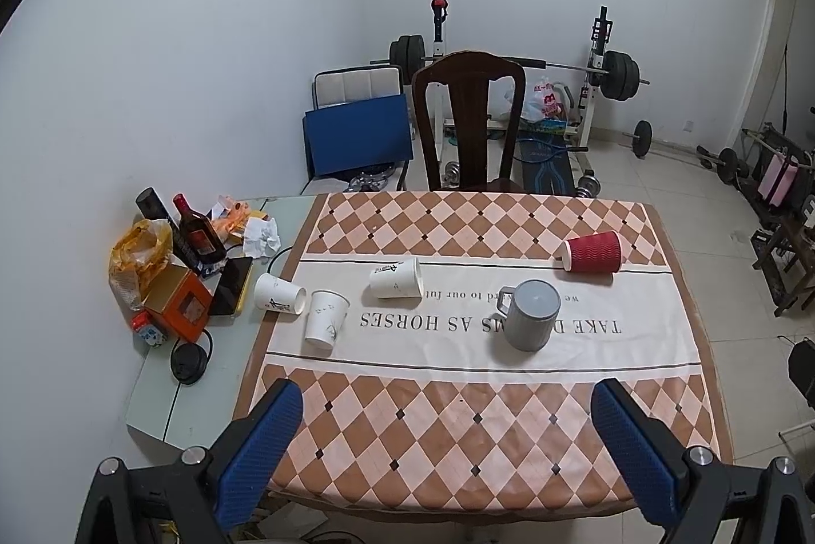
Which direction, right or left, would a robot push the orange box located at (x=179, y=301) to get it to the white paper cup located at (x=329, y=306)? right
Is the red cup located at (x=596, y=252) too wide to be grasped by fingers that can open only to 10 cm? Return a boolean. false
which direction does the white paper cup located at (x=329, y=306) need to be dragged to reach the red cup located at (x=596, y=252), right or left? right
